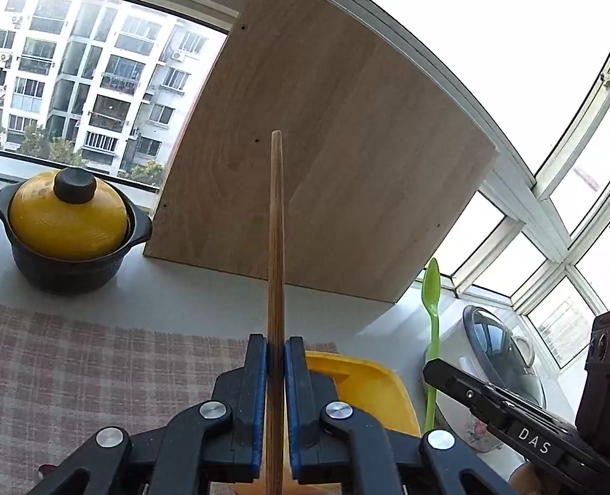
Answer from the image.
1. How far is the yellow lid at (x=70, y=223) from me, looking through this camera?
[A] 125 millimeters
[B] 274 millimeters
B
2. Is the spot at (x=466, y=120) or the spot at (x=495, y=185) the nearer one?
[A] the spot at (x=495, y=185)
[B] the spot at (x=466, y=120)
B
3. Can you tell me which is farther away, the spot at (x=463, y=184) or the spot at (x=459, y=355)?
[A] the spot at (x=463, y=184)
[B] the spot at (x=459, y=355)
A
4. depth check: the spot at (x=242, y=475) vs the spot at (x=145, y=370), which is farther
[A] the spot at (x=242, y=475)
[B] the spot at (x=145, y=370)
B
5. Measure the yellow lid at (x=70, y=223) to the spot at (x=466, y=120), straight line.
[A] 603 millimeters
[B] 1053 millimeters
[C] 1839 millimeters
A
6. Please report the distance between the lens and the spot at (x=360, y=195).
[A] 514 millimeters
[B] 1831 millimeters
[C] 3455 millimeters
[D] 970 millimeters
A
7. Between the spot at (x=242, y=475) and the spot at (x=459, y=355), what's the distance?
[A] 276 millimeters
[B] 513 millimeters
B
